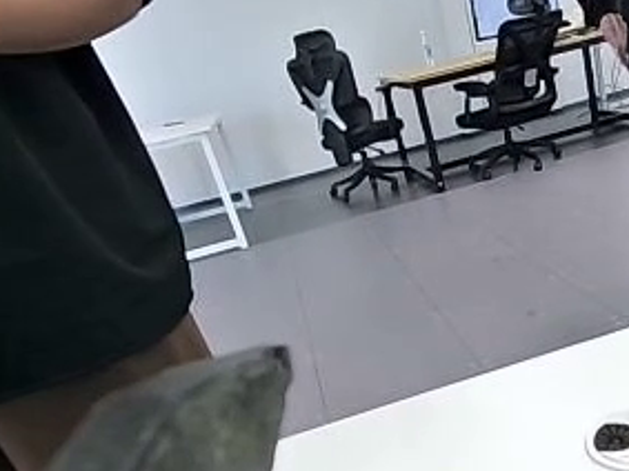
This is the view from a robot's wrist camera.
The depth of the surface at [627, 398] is 16 inches.
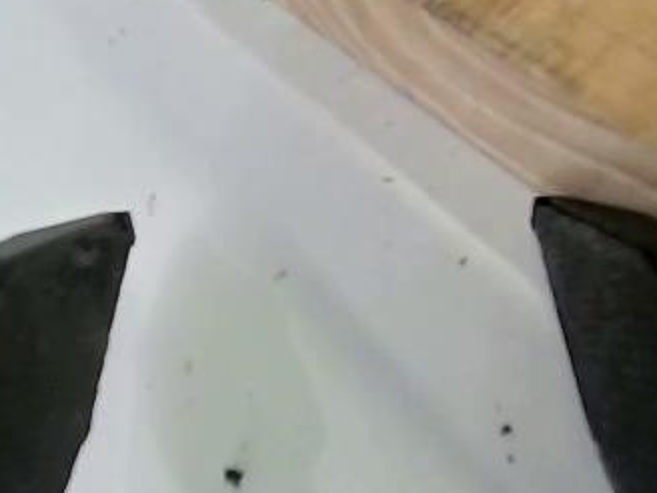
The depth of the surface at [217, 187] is 5 inches.
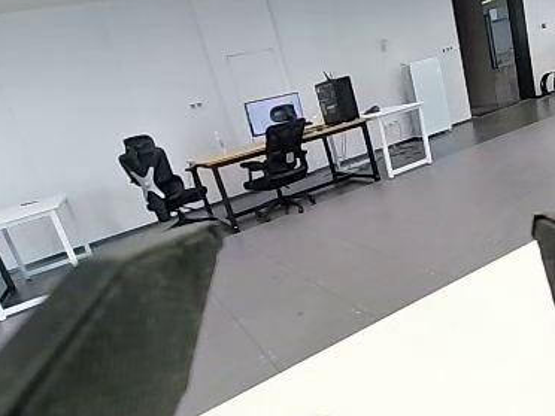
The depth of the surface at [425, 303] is 23 inches.
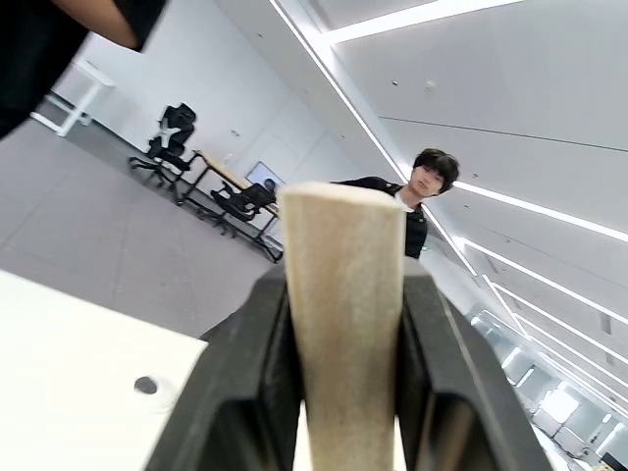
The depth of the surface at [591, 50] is 67 inches.
